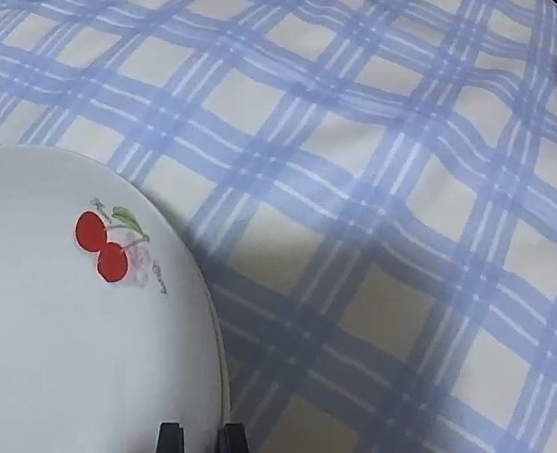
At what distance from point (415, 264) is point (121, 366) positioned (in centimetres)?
11.6

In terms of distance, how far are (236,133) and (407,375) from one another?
0.397 feet

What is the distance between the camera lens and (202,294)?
0.131 meters

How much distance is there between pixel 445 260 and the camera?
6.92 inches

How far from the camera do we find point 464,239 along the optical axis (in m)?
0.181

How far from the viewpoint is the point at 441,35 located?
24.6 centimetres

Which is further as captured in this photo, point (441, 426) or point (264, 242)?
point (264, 242)

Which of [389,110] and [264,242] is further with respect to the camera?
[389,110]

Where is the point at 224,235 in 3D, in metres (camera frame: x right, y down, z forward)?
(-0.021, 0.003, 0.178)

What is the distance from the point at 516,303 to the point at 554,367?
3.1 cm

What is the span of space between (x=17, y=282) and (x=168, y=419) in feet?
0.272

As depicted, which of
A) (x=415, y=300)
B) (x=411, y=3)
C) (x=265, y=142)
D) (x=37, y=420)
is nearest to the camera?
(x=37, y=420)

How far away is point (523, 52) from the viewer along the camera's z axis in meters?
0.243

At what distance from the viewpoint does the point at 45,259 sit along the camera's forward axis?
0.156m

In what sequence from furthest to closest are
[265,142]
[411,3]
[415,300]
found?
[411,3] → [265,142] → [415,300]

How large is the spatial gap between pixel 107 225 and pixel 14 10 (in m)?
0.216

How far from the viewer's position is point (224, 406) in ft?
0.371

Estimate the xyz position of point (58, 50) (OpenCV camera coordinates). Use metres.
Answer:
(-0.119, -0.107, 0.230)

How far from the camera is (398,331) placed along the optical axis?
0.532ft

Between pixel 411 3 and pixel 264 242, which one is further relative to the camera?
pixel 411 3

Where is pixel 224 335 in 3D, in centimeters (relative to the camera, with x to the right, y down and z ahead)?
(-1.9, 3.9, 16.1)

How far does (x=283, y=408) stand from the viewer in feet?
0.488

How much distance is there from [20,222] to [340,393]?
13.5 cm
